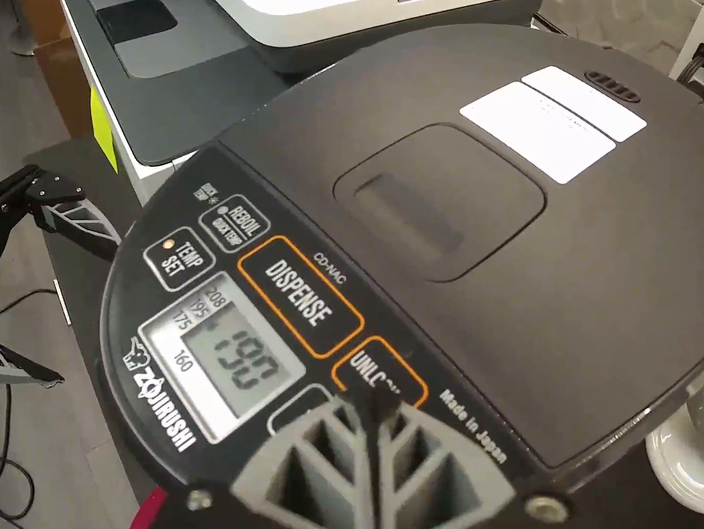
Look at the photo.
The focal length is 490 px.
- Width across the wide DISPENSE button at (299, 296), please.
[A] 7.0 cm
[B] 1.9 cm
[C] 3.6 cm
- [B] 1.9 cm
- Measure the smaller UNLOCK key at (376, 373) to the wide DISPENSE button at (299, 296), straight line.
[A] 1.9 cm
[B] 3.3 cm
[C] 5.7 cm
- [B] 3.3 cm
